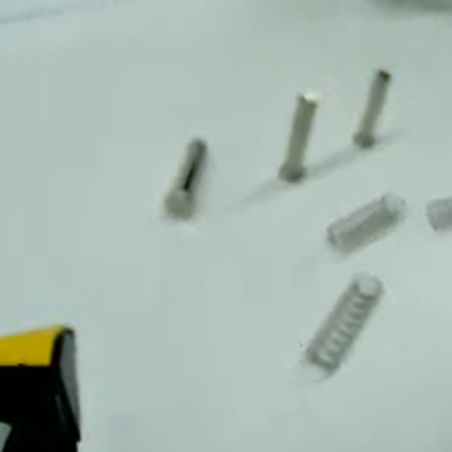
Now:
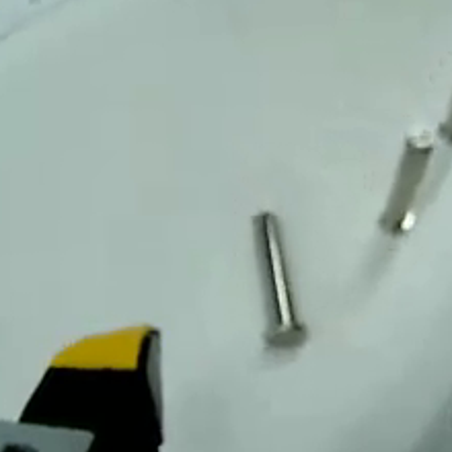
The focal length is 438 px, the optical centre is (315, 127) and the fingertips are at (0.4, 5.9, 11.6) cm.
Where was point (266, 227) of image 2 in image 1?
[195, 148]
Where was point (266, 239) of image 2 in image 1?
[193, 153]
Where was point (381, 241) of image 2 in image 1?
[277, 182]
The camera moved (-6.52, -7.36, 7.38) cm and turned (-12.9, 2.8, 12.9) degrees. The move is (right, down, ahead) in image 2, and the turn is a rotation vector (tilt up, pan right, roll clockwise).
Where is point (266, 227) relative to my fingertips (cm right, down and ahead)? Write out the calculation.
In image 1: (195, 148)
Lens distortion: small
Corrected for the turn = (195, 148) rotated by (12.9, -2.8, -12.9) degrees = (167, 79)
Shift in y = 79 - 227 = -148 px
Pixels from centre = 79 - 127 = -48 px
Depth = (focal length * move down - pixels from centre * move ahead) / shift = (438 * (-7.36) - (-48) * 7.38) / (-148) = (-3223.68 - (-354.24)) / (-148) = -2869.44 / (-148) = 19.4 cm
Right of the camera = (x - centre x) * depth / focal length = (266 - 315) * 19.4 / 438 = -2.2 cm
Down from the camera = (y - centre y) * depth / focal length = (227 - 127) * 19.4 / 438 = 4.4 cm
Offset = (right, down, depth) - fingertips = (-2.2, 4.4, 19.4) - (0.4, 5.9, 11.6) = (-2.6, -1.5, 7.8) cm
Would the fingertips close on that exact spot? no
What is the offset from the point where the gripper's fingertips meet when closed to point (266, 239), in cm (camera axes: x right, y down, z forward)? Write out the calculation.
In image 1: (193, 153)
Lens distortion: small
Corrected for the turn = (193, 153) rotated by (12.9, -2.8, -12.9) degrees = (167, 84)
Shift in y = 84 - 239 = -155 px
Pixels from centre = 84 - 127 = -43 px
Depth = (focal length * move down - pixels from centre * move ahead) / shift = (438 * (-7.36) - (-43) * 7.38) / (-155) = (-3223.68 - (-317.34)) / (-155) = -2906.34 / (-155) = 18.8 cm
Right of the camera ~ -2.2 cm
Down from the camera ~ 4.9 cm
Offset = (right, down, depth) - fingertips = (-2.2, 4.9, 18.8) - (0.4, 5.9, 11.6) = (-2.6, -1.0, 7.2) cm
Would the fingertips close on that exact spot? no
